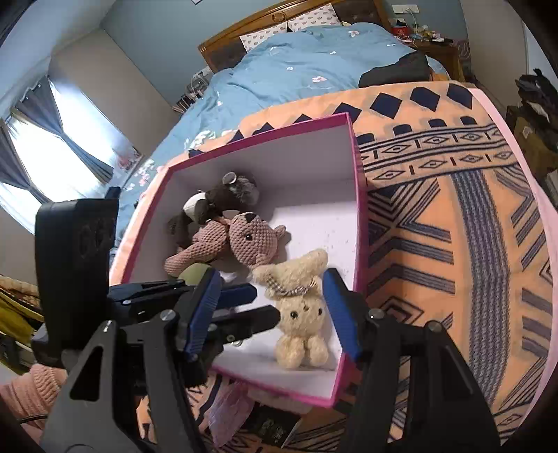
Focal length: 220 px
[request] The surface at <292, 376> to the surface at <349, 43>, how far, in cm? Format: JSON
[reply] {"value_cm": 143.2}
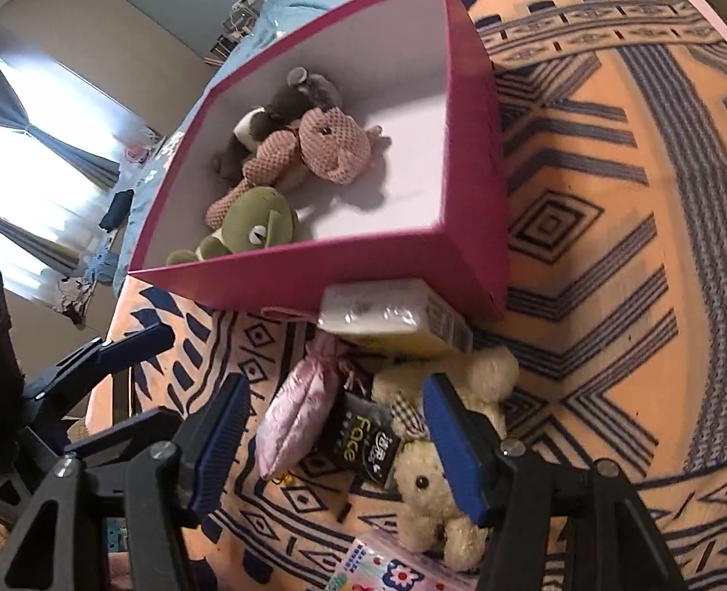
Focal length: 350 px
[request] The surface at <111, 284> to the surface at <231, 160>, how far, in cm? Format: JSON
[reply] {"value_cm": 202.5}
